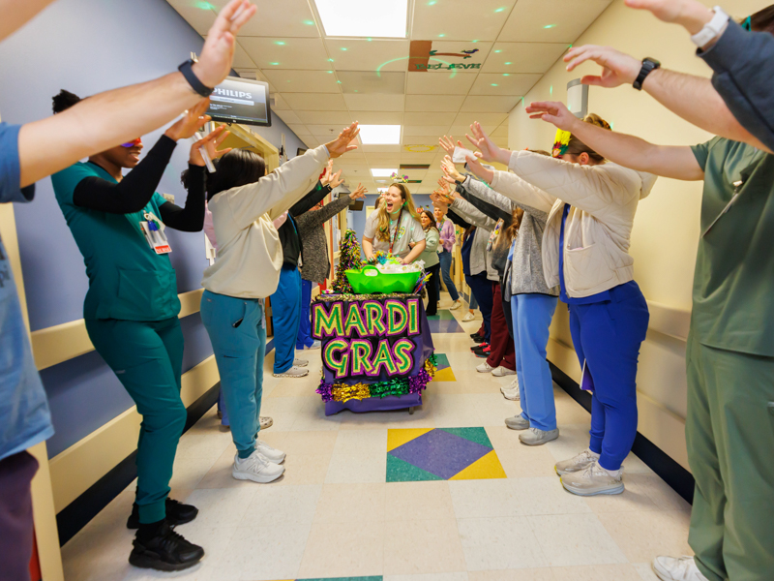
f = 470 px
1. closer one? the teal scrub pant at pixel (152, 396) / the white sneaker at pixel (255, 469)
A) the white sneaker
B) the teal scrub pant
B)
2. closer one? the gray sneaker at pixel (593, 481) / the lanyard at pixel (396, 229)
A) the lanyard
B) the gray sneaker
B)
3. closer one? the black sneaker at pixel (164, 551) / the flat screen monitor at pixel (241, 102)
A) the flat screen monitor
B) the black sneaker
B)
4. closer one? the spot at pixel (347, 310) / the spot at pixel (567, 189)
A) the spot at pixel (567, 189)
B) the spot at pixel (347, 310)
A)
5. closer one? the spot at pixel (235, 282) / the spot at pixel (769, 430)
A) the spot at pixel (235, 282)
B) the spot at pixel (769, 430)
B)
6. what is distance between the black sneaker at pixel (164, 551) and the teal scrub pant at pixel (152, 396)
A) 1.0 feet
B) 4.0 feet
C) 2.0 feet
C)
